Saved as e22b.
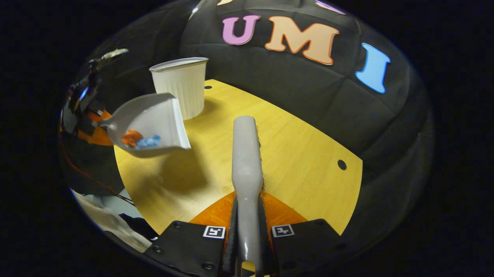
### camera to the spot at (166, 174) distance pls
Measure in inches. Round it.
9

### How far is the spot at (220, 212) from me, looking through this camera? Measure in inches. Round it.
3

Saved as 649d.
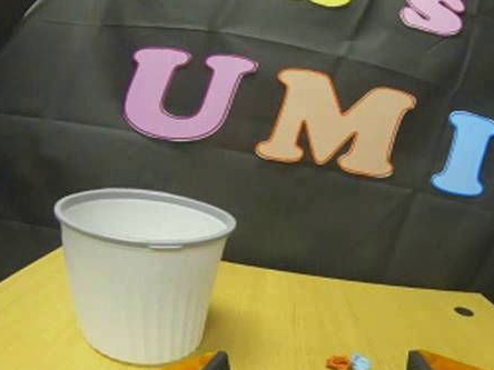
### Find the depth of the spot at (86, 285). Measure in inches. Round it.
14

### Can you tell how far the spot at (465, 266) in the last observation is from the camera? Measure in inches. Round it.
28

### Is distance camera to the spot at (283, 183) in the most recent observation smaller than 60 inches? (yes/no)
yes

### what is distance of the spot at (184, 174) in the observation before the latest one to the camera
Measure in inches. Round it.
9

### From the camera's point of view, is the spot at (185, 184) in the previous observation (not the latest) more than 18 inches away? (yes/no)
no

